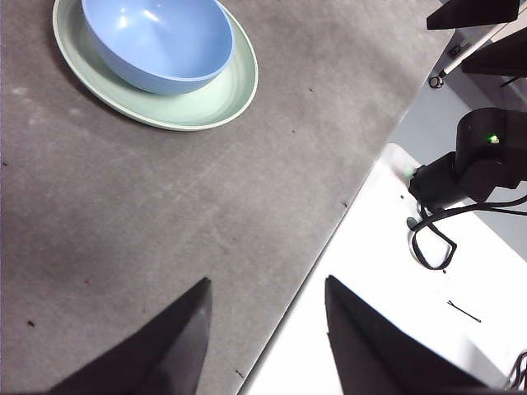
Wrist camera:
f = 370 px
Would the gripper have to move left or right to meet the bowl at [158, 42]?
left
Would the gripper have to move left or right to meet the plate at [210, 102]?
left
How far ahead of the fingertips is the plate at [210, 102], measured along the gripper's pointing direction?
about 30.6 cm
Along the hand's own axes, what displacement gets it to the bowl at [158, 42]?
11.8 cm left / 8.6 cm up / 32.3 cm forward
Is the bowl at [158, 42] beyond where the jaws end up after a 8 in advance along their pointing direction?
yep
